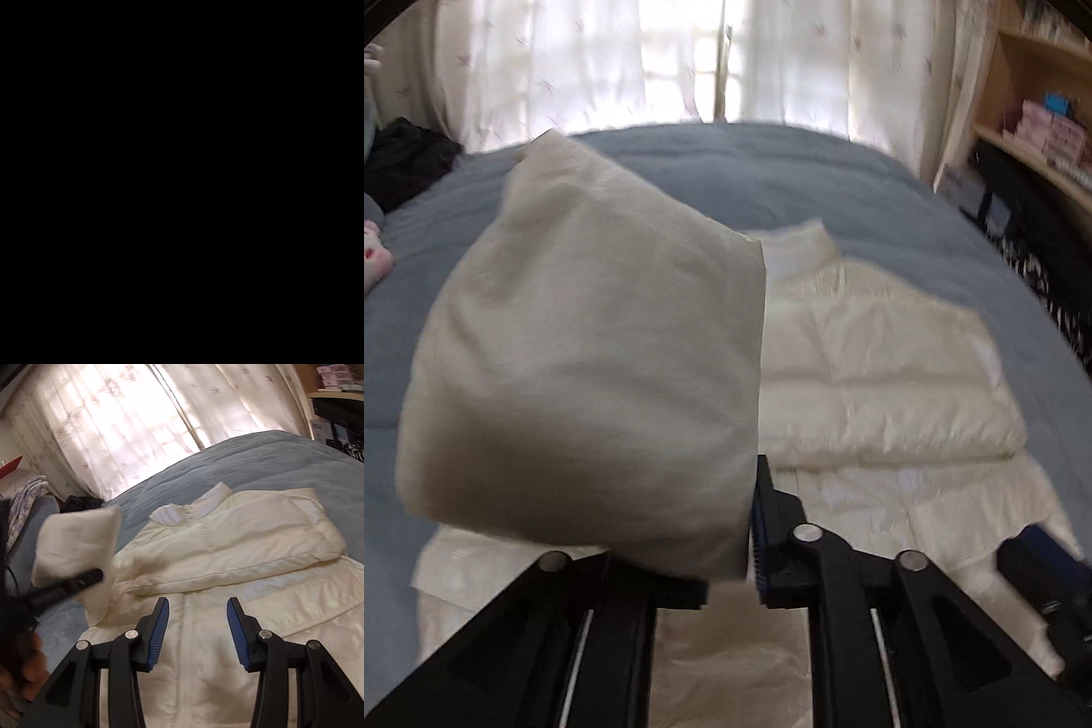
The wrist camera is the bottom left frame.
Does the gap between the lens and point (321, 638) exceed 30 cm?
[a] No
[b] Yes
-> a
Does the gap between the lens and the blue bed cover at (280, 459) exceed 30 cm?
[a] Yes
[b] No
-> a
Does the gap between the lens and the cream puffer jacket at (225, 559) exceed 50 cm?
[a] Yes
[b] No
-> b
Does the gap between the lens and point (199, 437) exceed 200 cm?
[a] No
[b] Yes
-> a
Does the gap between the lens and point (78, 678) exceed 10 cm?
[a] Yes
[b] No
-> b
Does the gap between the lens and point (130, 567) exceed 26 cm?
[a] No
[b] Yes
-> b
